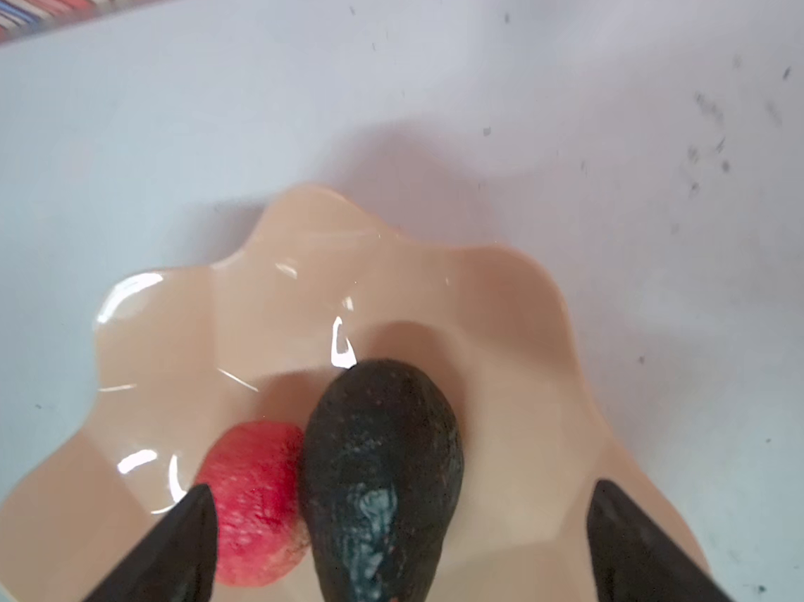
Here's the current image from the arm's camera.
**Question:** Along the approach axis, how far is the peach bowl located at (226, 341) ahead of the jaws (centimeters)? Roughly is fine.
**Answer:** 12 cm

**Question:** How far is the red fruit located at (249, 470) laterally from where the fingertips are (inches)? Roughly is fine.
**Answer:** 2 in left

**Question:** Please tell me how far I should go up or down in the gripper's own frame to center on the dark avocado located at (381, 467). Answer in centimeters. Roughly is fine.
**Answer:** 5 cm down

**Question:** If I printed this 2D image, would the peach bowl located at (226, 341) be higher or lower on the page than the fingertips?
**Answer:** higher

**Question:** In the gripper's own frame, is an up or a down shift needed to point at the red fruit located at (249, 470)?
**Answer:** down

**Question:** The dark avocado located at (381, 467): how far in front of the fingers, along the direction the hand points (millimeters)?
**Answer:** 51 mm

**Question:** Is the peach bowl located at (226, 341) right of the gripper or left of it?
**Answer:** left

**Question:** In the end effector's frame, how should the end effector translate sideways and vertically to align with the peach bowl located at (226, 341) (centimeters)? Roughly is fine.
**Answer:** 8 cm left / 6 cm down

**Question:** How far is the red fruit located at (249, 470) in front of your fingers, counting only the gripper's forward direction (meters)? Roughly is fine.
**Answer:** 0.07 m

